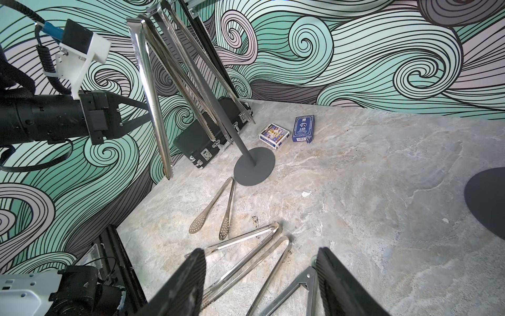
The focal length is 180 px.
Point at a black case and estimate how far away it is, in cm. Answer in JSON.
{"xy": [193, 143], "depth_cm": 67.9}
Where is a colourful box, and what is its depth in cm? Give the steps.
Location: (274, 134)
Endpoints: (268, 144), (279, 126)
Size in pixels = √((279 - 268)² + (144 - 126)²) = 21 px
Physical size ≈ 7.3 cm
Depth = focal length × physical size / size in pixels = 180 × 7.3 / 21 = 62.6 cm
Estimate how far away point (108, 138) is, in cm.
27.4
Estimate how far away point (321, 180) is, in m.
0.456
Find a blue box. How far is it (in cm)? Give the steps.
Location: (304, 122)
Endpoints: (294, 127), (313, 129)
Size in pixels = √((313 - 294)² + (129 - 127)²) = 19 px
Physical size ≈ 6.0 cm
Depth = focal length × physical size / size in pixels = 180 × 6.0 / 19 = 56.8 cm
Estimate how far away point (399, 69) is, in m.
0.438
